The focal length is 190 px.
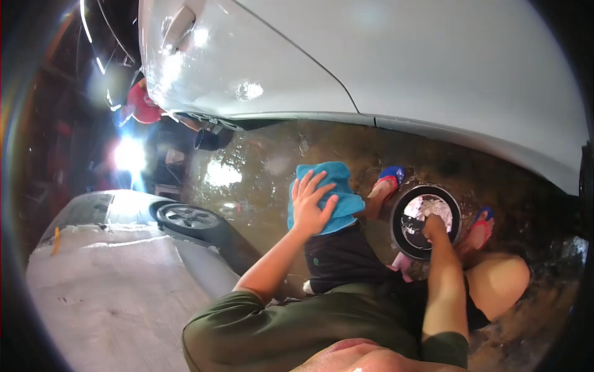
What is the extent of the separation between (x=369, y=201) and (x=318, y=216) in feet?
1.356

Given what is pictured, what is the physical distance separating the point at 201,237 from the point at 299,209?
3.639 ft

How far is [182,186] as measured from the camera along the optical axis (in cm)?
240.4

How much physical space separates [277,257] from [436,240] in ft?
1.382

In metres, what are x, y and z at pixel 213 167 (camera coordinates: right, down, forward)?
(-0.978, -0.234, 1.892)

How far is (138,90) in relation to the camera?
1.046 m

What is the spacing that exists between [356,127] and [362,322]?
967 mm

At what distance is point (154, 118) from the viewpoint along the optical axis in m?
1.432

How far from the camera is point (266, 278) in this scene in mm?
406

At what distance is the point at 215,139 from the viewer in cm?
194.6

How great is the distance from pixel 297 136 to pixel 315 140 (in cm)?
16.9

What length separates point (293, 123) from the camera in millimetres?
1256

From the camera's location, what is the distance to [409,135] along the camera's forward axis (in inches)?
30.56

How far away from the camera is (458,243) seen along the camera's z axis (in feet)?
1.899

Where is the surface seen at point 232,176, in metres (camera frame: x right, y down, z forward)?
(-0.634, -0.117, 1.624)

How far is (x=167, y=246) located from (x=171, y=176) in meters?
2.177

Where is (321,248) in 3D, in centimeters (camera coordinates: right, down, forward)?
(4.7, 15.4, 48.8)

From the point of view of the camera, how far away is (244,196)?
1508 mm
